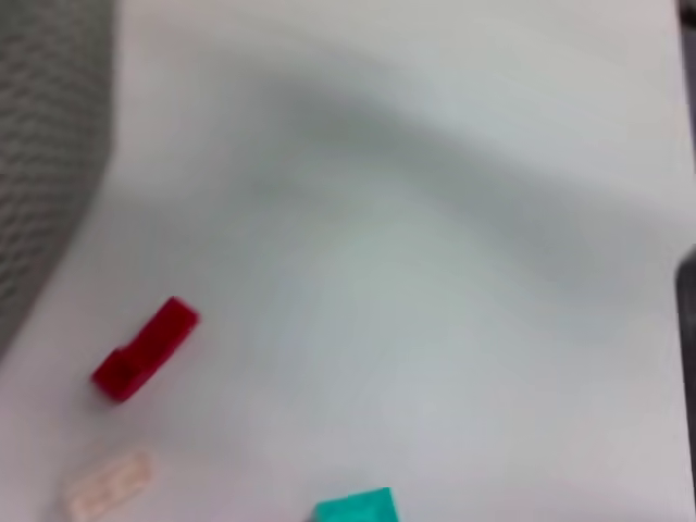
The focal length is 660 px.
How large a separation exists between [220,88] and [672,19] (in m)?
0.43

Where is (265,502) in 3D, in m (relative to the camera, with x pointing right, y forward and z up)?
(-0.030, 0.267, -0.095)

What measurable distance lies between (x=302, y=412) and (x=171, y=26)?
0.896 feet

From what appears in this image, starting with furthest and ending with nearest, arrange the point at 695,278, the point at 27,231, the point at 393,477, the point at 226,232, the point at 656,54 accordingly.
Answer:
1. the point at 656,54
2. the point at 695,278
3. the point at 226,232
4. the point at 393,477
5. the point at 27,231

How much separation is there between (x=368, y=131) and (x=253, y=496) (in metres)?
0.23

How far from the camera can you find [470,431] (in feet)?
1.01

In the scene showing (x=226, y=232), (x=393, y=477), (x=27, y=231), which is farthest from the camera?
(x=226, y=232)

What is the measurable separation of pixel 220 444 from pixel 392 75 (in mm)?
281

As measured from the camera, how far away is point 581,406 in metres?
0.33

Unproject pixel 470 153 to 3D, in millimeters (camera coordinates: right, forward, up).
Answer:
(82, 421, 71)

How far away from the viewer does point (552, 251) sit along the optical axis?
15.25 inches

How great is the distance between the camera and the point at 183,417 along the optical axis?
0.28 metres

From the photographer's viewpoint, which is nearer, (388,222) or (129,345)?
(129,345)

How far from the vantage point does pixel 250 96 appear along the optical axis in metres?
0.41

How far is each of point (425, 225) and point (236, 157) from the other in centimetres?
11.4

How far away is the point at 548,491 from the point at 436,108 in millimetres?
252

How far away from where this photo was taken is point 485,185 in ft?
1.34

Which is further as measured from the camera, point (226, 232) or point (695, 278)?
point (695, 278)

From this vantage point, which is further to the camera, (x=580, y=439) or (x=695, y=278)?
(x=695, y=278)

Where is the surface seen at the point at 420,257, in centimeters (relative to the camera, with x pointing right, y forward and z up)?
(4.3, 36.2, 0.5)

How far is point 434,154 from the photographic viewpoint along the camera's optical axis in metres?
0.41

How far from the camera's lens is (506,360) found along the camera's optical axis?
33.5cm

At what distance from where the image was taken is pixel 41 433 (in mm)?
264
